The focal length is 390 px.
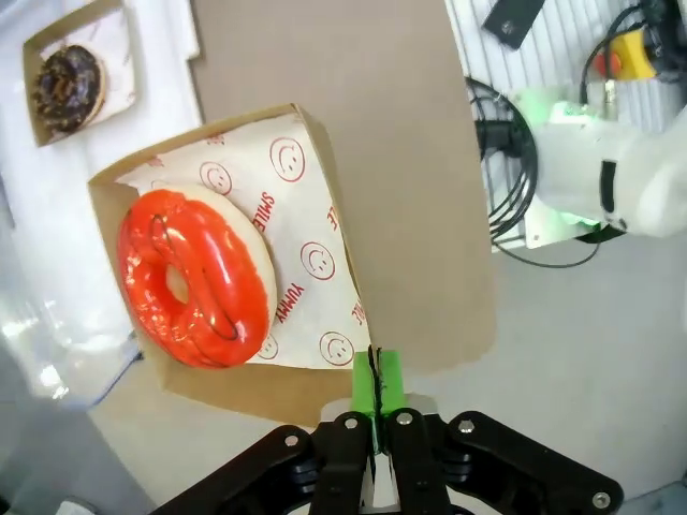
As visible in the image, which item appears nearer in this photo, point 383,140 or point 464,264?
point 383,140

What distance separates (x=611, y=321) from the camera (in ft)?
3.404

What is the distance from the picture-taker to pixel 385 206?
39.4 centimetres

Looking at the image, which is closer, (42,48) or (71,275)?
(42,48)

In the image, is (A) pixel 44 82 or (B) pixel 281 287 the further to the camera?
(A) pixel 44 82

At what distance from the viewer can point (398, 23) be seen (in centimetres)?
32.8

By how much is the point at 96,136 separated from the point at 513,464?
43.8 cm

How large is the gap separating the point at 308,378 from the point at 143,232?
4.58 inches

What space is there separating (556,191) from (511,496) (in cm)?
47.7

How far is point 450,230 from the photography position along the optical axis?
0.405m

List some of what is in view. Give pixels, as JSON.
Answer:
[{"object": "cardboard boat", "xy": [232, 388]}]

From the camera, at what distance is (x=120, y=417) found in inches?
18.81

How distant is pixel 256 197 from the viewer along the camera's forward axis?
0.165 meters

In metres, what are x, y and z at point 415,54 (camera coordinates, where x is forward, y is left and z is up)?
(0.340, -0.072, 0.205)

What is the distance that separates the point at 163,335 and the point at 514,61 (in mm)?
548

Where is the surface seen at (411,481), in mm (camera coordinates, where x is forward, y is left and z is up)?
(79, -16, -50)

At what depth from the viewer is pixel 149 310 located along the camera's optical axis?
0.171 meters

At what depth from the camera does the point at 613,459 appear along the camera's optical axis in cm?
143.7
